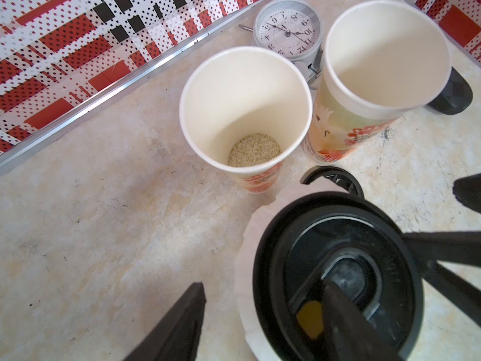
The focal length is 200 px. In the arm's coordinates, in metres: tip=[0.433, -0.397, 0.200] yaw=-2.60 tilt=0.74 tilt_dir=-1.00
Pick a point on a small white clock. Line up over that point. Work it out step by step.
Small white clock: at (286, 29)
Going straight down, the gripper lands at: (261, 293)
Error right in the image ≈ 0.036 m
Error up in the image ≈ 0.308 m
Image right, in the arm's axes = (cos(yaw), sin(yaw)) = (cos(-2.60), sin(-2.60)) = (-0.857, -0.516)
Image up, in the arm's axes = (-sin(yaw), cos(yaw)) = (0.516, -0.857)
Move = error right × image right + error up × image up = 0.036 × (-0.857, -0.516) + 0.308 × (0.516, -0.857) = (0.128, -0.283) m
Target = tip + move = (0.433, -0.397) + (0.128, -0.283) = (0.561, -0.680) m
Distance to move = √(0.128² + (-0.283)²) = 0.311 m
Already lined up (within 0.02 m)? 0.311 ≥ 0.02, so no
